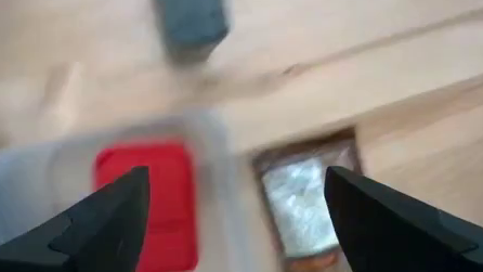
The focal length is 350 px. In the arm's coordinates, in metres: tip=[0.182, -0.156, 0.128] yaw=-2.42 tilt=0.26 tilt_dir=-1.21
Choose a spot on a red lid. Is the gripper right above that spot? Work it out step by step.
Red lid: pixel (170, 246)
Going straight down, the gripper lands at: (199, 127)
Error right in the picture ≈ -0.021 m
Error up in the picture ≈ -0.047 m
Picture right, in the arm's axes = (cos(yaw), sin(yaw)) = (cos(-2.42), sin(-2.42)) = (-0.751, -0.661)
Picture up, in the arm's axes = (-sin(yaw), cos(yaw)) = (0.661, -0.751)
Move = error right · picture right + error up · picture up = -0.021 · (-0.751, -0.661) + (-0.047) · (0.661, -0.751) = (-0.015, 0.049) m
Goal = tip + move = (0.182, -0.156) + (-0.015, 0.049) = (0.167, -0.107) m
Length of the move = √((-0.015)² + 0.049²) = 0.051 m
Lined up (within 0.02 m)? 0.051 ≥ 0.02, so no
